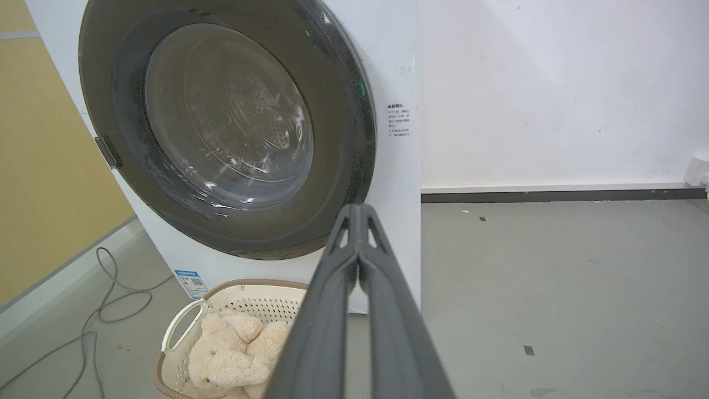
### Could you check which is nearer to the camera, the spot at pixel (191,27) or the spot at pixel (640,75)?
the spot at pixel (191,27)

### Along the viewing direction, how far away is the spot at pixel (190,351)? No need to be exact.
about 511 mm

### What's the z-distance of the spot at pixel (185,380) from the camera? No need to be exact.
about 486 mm

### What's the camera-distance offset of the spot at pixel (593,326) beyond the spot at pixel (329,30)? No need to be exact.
about 258 mm

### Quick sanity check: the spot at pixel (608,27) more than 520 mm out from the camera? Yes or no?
yes

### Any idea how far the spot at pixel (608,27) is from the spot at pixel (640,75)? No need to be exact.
about 175 mm

